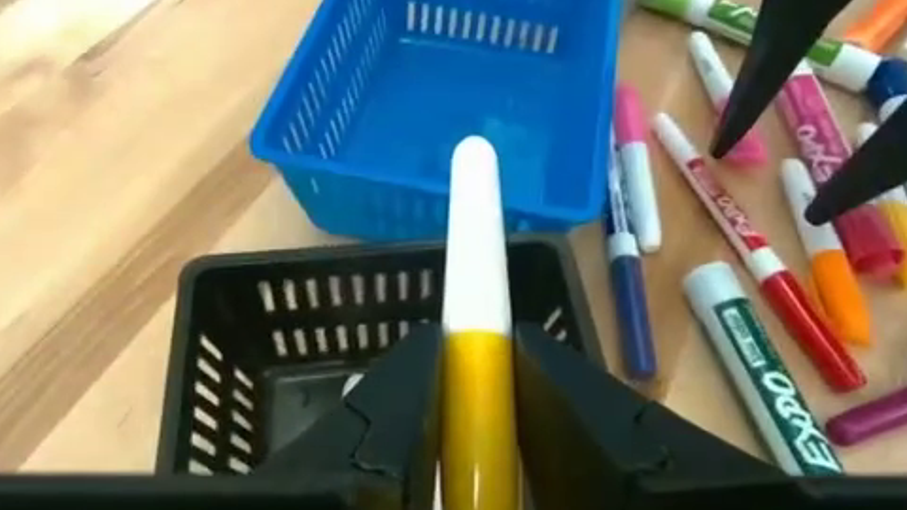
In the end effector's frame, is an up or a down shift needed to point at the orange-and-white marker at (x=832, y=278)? Down.
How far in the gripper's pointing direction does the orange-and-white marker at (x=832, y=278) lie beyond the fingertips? 11.8 centimetres.
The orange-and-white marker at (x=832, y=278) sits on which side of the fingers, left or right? Right.
